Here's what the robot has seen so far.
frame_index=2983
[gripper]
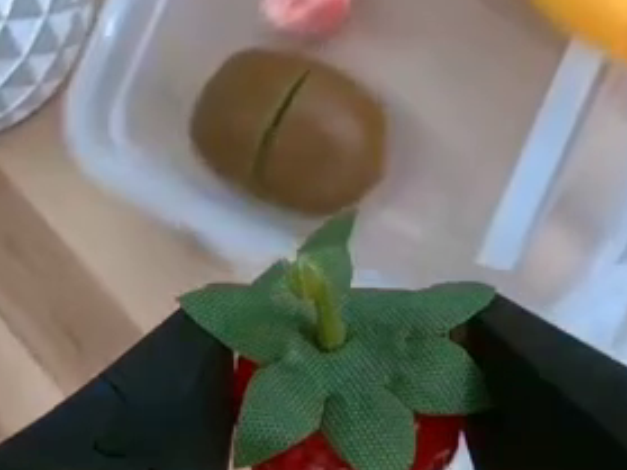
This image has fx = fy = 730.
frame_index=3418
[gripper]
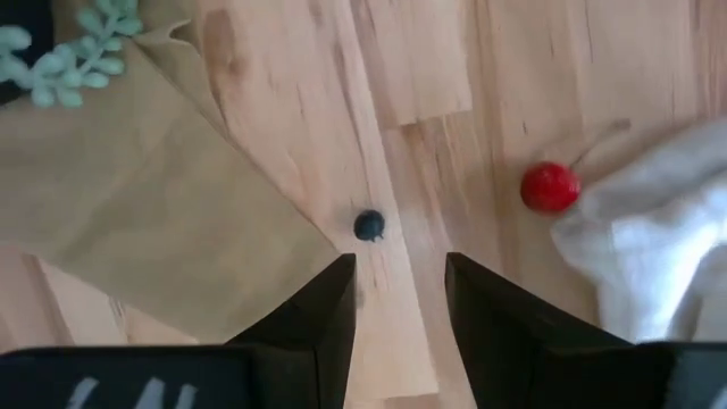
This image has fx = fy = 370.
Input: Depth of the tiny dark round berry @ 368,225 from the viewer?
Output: 174mm
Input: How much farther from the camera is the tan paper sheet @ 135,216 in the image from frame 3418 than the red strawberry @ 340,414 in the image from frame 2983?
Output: 115mm
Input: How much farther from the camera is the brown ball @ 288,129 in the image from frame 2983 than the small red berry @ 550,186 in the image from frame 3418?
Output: 77mm
